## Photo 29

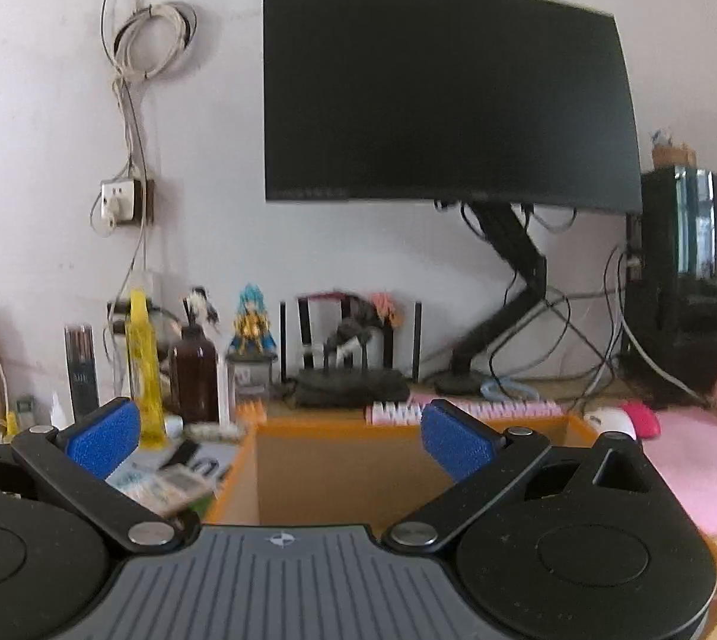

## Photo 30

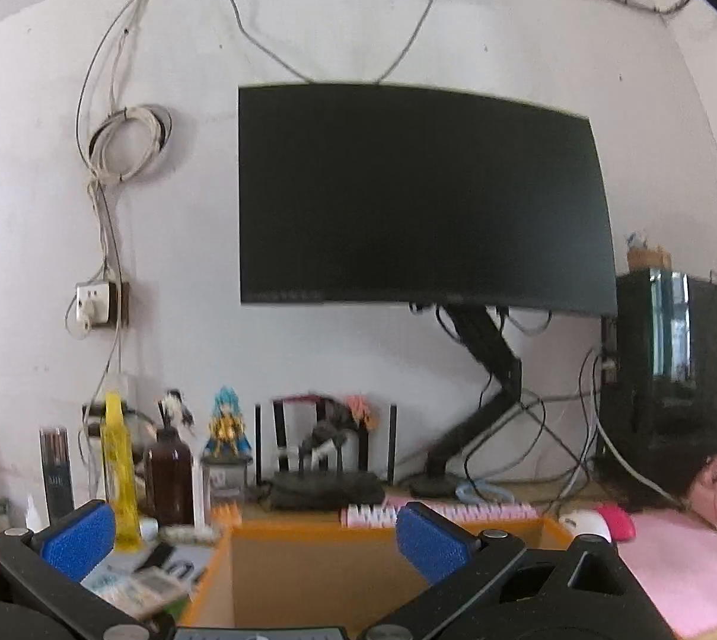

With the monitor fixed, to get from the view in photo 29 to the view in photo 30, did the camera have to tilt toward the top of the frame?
yes
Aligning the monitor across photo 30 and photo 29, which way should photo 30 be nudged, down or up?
up
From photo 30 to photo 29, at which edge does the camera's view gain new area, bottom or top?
bottom
